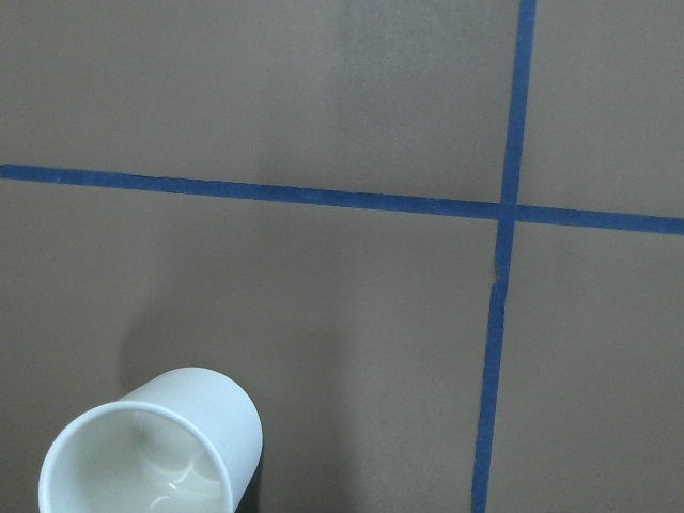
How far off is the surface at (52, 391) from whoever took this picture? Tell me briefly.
From the lens, the surface at (52, 391) is about 33.0 centimeters away.
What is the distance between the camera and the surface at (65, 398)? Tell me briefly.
Relative to the camera, the surface at (65, 398) sits at a depth of 33.0 centimeters.
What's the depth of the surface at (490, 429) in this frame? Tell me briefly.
The z-distance from the camera to the surface at (490, 429) is 31.2 centimeters.
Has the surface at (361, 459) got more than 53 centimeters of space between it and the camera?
no
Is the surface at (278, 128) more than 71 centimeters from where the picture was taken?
no
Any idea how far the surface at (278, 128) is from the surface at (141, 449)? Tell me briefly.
From the surface at (278, 128) to the surface at (141, 449) it is 22.5 centimeters.
